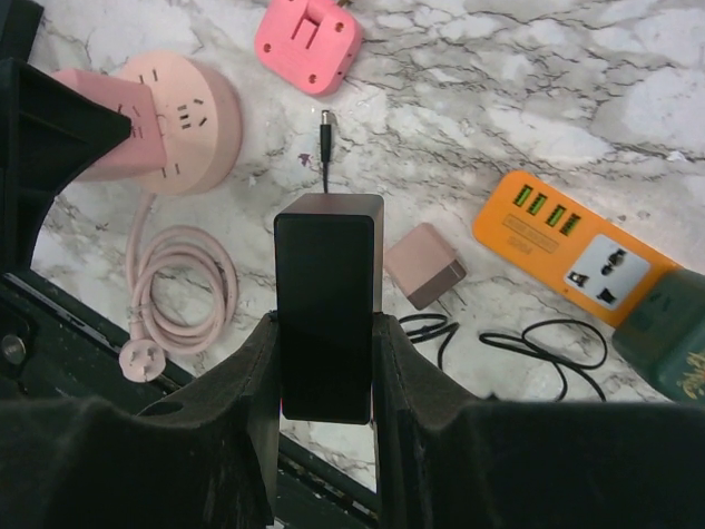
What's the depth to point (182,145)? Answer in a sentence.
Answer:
Seen from the camera, point (182,145) lies at a depth of 12.3 in.
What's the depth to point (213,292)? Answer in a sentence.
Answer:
Seen from the camera, point (213,292) lies at a depth of 14.1 in.
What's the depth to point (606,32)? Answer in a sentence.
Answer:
Seen from the camera, point (606,32) lies at a depth of 10.1 in.
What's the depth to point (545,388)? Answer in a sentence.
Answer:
Seen from the camera, point (545,388) lies at a depth of 11.7 in.
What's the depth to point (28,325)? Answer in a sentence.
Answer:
Seen from the camera, point (28,325) lies at a depth of 16.4 in.
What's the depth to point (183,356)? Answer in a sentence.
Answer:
Seen from the camera, point (183,356) lies at a depth of 15.0 in.
